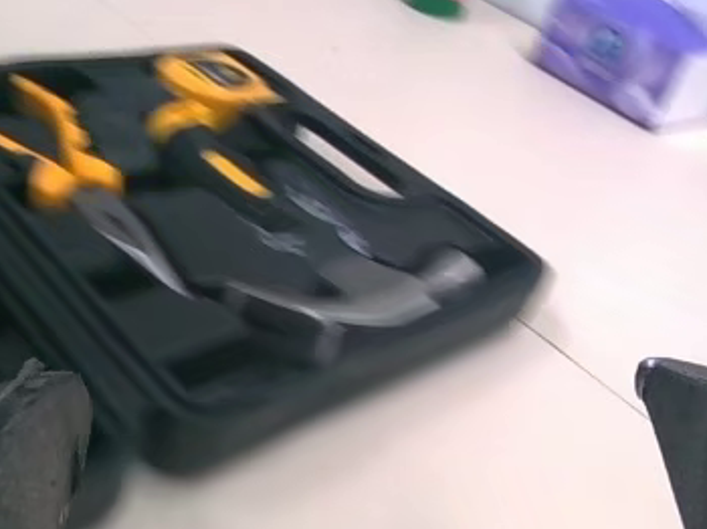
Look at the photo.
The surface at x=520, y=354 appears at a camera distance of 33.3 cm.
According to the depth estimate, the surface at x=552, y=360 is 33.6 cm from the camera.
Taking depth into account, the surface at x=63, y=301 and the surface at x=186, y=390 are 5.1 cm apart.
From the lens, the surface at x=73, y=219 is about 29.1 cm away.
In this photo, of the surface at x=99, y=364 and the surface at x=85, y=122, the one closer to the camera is the surface at x=99, y=364.
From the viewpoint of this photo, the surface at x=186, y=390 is 23.5 cm away.
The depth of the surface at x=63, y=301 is 24.7 cm.
